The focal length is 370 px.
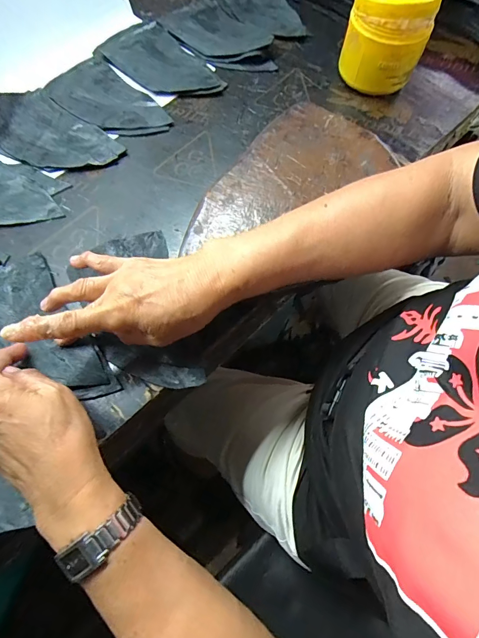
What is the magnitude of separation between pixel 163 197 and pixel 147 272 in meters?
0.16

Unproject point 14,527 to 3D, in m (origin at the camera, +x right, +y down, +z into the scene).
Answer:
(-0.172, 0.160, 0.281)

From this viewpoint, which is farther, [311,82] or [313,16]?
[313,16]

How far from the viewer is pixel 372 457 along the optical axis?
0.23 m

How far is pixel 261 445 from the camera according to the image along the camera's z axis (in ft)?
1.51

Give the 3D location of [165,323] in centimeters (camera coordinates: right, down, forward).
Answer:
(-5.8, 0.4, 28.6)

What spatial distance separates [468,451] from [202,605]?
19.5 cm

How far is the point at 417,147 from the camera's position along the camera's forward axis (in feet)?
1.47

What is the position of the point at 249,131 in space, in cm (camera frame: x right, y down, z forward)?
(1.2, -23.2, 45.5)

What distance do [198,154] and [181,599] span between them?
43.0cm

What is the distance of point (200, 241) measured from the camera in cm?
37.2

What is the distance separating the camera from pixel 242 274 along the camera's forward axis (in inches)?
11.47

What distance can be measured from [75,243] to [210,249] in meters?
0.17

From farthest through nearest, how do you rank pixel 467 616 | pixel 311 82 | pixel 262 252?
pixel 311 82 > pixel 262 252 > pixel 467 616

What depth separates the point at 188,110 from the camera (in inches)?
18.39

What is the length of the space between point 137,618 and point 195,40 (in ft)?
2.09

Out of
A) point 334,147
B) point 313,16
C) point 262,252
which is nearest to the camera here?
point 262,252

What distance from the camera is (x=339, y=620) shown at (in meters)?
0.44

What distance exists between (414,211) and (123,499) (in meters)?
0.30

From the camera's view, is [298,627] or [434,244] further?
[298,627]

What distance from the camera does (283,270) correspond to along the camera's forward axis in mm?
298

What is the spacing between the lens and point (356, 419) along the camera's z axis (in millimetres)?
297

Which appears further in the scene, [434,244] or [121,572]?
[434,244]
